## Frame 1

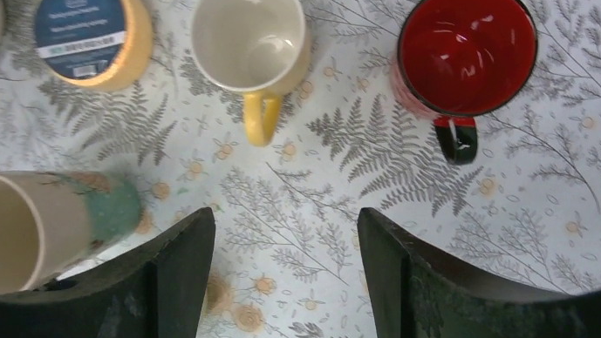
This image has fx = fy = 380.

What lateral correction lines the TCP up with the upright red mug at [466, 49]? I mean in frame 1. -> 15.0 cm right
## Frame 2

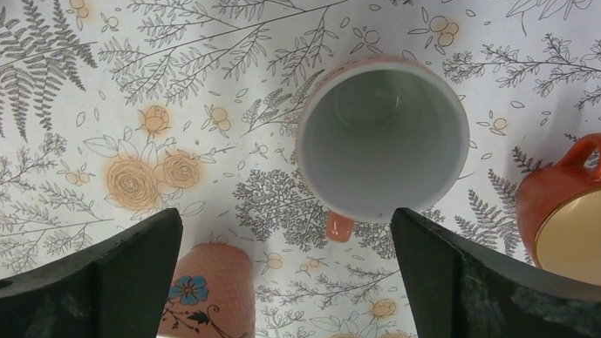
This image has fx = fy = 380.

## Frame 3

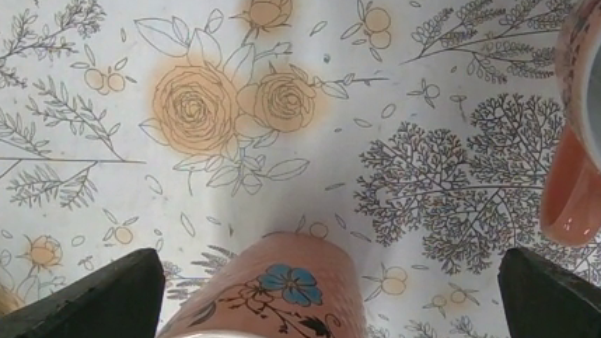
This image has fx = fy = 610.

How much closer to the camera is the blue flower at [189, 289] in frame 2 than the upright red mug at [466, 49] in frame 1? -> 9.4 cm
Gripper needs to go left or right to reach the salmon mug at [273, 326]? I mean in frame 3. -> Left
